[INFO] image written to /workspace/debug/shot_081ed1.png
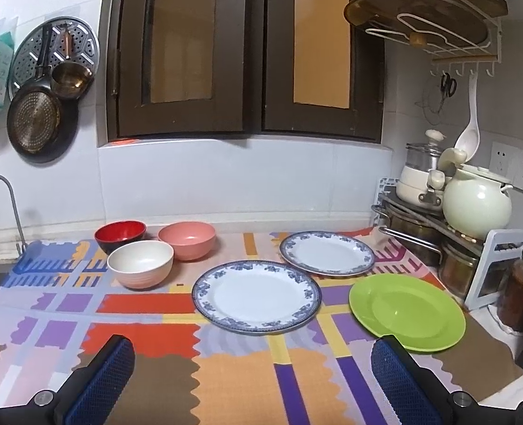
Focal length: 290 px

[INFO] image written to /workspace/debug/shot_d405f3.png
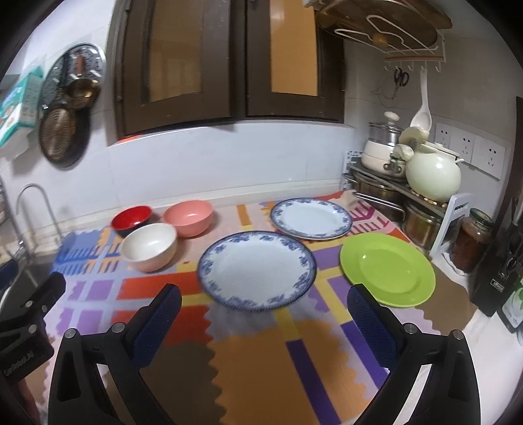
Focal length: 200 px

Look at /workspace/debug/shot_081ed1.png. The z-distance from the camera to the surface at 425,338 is 359mm.
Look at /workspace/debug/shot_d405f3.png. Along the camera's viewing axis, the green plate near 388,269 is 349mm out.
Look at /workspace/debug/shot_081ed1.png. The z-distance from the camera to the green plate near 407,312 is 434mm.
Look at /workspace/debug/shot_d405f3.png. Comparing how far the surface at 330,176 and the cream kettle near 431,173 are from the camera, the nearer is the cream kettle near 431,173.
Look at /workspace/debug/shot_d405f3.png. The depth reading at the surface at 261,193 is 587mm.
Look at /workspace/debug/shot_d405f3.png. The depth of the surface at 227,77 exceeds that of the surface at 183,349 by 153mm.
